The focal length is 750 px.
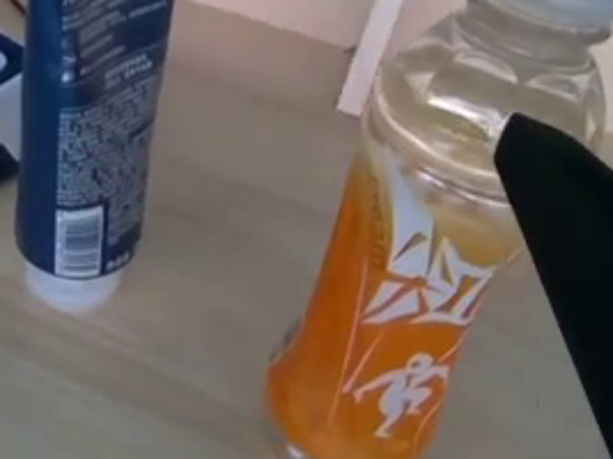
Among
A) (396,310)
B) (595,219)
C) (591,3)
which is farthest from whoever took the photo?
(396,310)

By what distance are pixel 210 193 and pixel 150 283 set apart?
84 mm

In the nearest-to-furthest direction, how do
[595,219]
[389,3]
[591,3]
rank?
1. [595,219]
2. [591,3]
3. [389,3]

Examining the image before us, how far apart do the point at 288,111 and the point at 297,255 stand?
146 mm

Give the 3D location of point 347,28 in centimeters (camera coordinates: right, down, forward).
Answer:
(3.2, -16.0, 60.7)

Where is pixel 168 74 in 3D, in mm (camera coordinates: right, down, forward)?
(-96, -109, 515)

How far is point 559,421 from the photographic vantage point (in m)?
0.369

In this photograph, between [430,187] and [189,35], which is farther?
[189,35]

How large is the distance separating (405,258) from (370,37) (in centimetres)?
30.8

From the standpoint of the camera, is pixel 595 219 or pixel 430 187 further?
pixel 430 187

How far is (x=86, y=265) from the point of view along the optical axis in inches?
12.31

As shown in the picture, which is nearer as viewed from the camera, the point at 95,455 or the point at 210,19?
the point at 95,455

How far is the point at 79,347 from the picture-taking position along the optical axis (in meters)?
0.319

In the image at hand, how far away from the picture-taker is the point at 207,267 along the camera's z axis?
38.0 centimetres

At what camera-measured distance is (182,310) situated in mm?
353

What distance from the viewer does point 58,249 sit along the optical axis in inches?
11.87

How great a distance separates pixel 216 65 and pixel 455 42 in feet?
1.136

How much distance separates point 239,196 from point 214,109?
91 mm

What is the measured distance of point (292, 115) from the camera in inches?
20.21

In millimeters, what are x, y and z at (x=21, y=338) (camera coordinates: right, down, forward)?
(-122, 48, 312)

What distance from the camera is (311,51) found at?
59.0 centimetres

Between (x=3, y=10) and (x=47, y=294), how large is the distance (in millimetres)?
307

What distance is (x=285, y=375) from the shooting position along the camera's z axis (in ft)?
0.996
